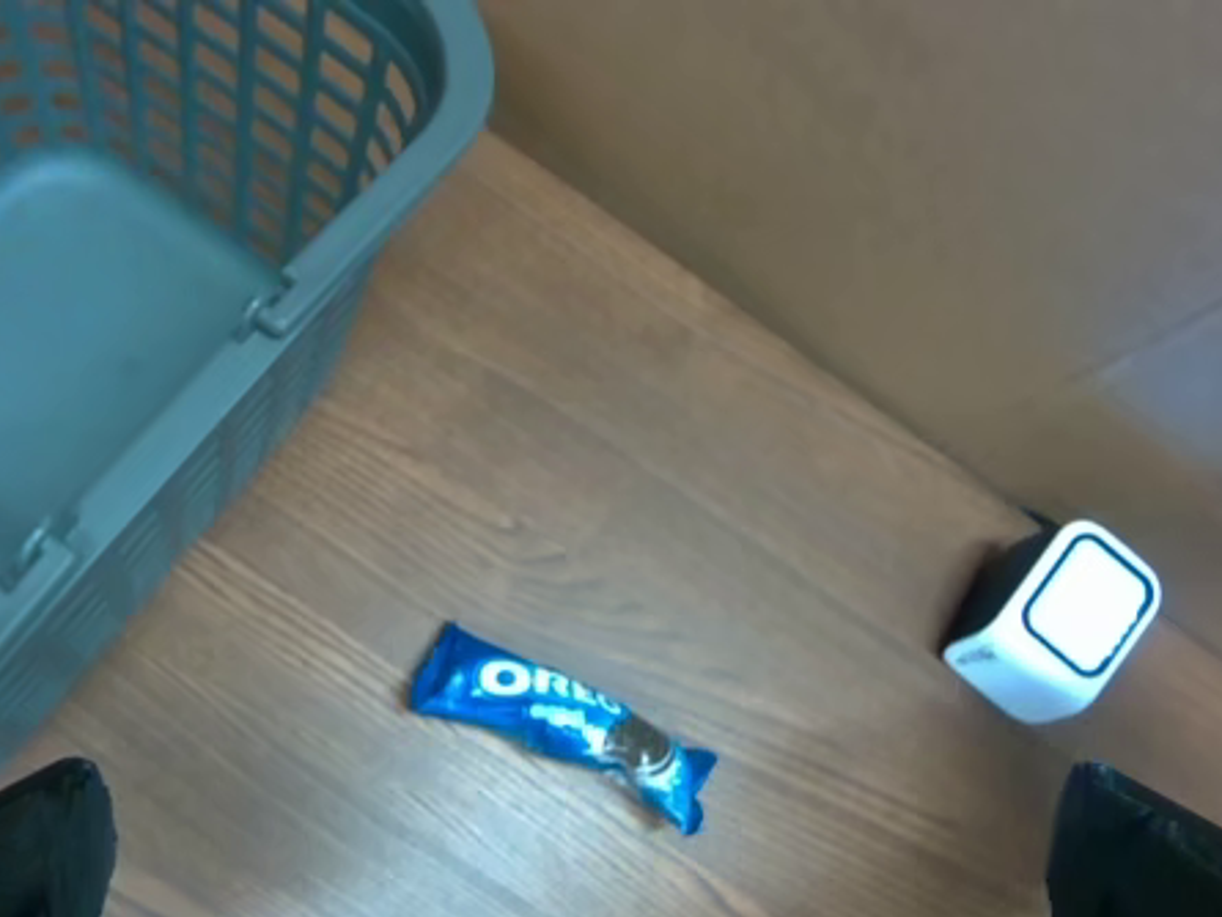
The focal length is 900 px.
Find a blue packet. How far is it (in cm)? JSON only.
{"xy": [484, 687], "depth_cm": 51.5}
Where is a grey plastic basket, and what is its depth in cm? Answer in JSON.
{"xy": [50, 204], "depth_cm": 54.8}
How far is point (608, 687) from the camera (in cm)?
57.2
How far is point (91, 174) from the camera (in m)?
0.55
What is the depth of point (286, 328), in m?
0.29
